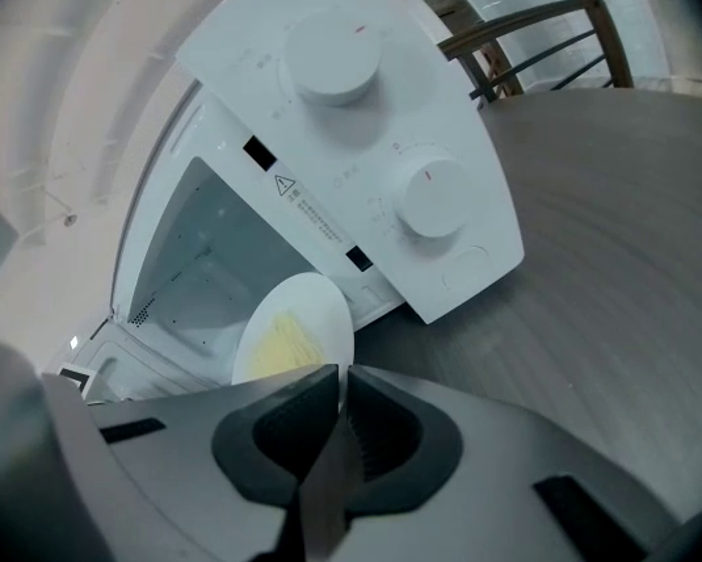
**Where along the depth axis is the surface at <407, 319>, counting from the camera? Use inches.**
8.1 in

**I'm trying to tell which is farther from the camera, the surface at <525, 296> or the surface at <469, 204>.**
the surface at <525, 296>

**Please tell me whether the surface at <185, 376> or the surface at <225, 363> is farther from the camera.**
the surface at <225, 363>

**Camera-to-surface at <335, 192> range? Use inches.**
3.9 in

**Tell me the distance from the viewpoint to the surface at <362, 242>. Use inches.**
4.6 in

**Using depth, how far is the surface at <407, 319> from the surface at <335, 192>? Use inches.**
6.1 in

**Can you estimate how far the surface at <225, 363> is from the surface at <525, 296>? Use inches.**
16.9 in

